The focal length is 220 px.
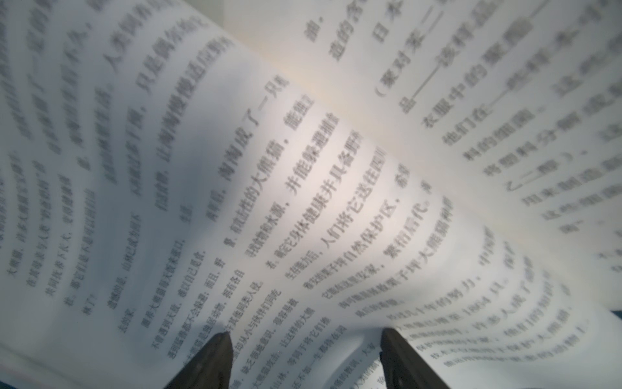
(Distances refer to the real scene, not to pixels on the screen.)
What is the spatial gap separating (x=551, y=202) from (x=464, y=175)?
0.106 ft

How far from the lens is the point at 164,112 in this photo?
6.4 cm

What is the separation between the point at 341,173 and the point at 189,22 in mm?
61

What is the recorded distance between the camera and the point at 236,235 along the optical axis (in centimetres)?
7.7

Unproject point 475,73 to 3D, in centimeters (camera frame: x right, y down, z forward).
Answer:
(5.3, -3.9, 6.9)

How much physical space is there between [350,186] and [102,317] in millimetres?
122

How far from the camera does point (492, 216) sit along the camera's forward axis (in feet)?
0.275

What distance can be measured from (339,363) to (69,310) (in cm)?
12.3

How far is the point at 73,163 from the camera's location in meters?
0.073

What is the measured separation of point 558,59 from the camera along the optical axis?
0.065 metres

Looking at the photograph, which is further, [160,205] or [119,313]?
[119,313]

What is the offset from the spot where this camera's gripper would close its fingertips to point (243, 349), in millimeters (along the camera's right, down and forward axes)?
(-29, 10, 1)

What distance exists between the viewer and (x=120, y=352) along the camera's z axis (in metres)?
0.100

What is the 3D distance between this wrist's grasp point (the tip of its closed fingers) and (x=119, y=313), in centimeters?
8.4

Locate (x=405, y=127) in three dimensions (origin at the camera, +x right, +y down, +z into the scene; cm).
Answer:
(3.5, -2.5, 7.7)

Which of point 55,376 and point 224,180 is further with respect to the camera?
point 55,376

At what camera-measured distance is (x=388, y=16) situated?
0.066 m

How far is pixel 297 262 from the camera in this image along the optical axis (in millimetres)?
80

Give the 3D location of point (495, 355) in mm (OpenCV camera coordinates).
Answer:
(81, 61, 93)

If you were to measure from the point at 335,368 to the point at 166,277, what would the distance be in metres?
0.083

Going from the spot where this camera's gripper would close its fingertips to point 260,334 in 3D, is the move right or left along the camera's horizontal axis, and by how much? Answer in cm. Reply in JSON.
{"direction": "left", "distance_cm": 2.0}

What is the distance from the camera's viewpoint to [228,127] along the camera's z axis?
64 millimetres

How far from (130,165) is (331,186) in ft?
0.213

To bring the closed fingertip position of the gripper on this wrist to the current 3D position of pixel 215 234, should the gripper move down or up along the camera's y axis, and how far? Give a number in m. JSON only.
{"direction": "up", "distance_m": 0.040}

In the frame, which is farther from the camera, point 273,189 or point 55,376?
point 55,376
